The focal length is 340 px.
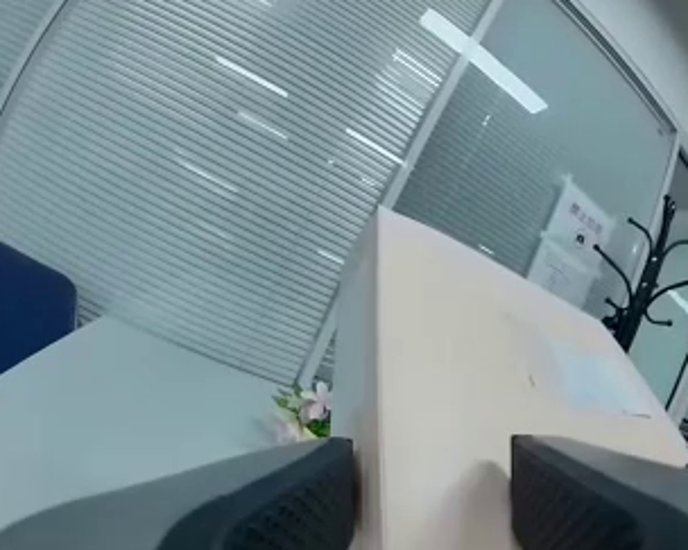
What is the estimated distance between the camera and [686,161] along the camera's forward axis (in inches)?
42.61

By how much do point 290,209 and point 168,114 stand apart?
38.1 cm

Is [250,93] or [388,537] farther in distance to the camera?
[250,93]

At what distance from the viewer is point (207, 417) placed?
615 millimetres

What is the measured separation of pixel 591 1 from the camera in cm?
88.8

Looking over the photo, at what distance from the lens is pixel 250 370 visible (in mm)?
885

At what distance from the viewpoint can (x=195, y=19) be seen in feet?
2.422

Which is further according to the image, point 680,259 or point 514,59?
point 680,259

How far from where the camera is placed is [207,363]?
2.712 ft

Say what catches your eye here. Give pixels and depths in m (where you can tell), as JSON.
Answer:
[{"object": "folder", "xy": [458, 435], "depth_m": 0.100}, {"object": "table", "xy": [41, 435]}]

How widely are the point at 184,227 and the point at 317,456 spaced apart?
83.5 centimetres

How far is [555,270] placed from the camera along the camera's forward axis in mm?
985

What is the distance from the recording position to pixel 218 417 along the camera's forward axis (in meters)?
0.632

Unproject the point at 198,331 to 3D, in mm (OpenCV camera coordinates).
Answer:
(-367, 140, 852)

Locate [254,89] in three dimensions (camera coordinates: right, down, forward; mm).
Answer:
(-235, -452, 792)

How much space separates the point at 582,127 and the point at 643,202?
1.506 ft

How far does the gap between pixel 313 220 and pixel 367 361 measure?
2.527 feet

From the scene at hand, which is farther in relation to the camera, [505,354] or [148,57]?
[148,57]
